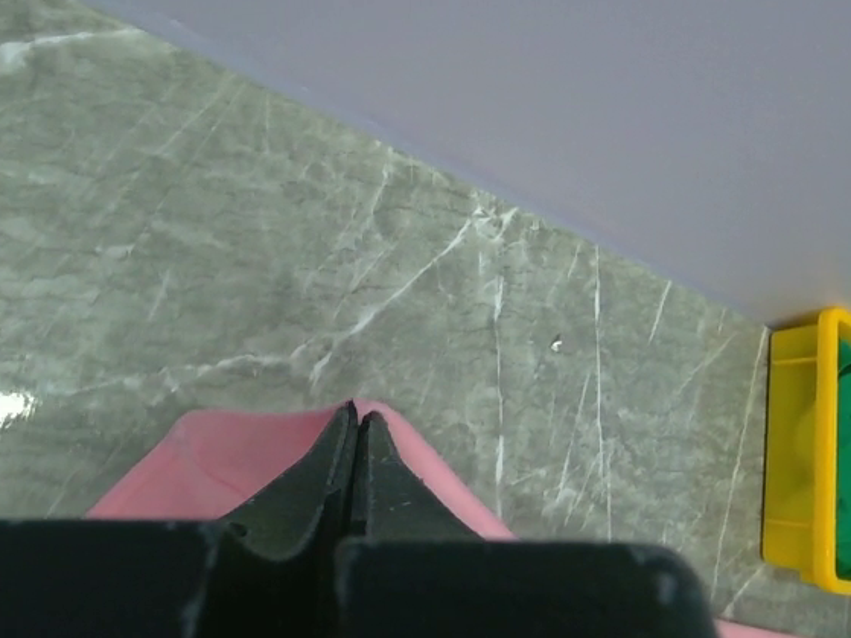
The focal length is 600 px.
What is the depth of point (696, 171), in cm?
37.4
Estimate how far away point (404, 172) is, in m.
0.389
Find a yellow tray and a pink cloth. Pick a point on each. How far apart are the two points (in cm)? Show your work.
Yellow tray: pixel (803, 385), depth ≈ 53.6 cm
Pink cloth: pixel (216, 456), depth ≈ 30.9 cm
Gap across the image ≈ 46.8 cm
Depth gap = 53.6 − 30.9 = 22.7 cm
Total distance = √(gap across the image² + depth gap²) = √(46.8² + 22.7²) = 52.0 cm
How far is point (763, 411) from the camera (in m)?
0.564
